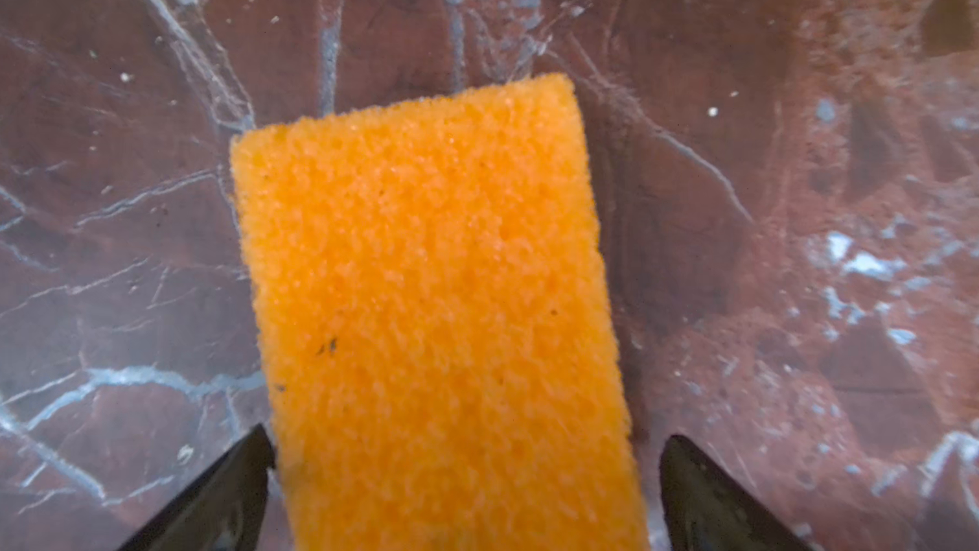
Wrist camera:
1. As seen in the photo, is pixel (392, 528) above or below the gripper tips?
Below.
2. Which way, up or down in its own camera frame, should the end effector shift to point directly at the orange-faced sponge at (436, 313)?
Up.
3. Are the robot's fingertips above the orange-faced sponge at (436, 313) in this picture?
No.
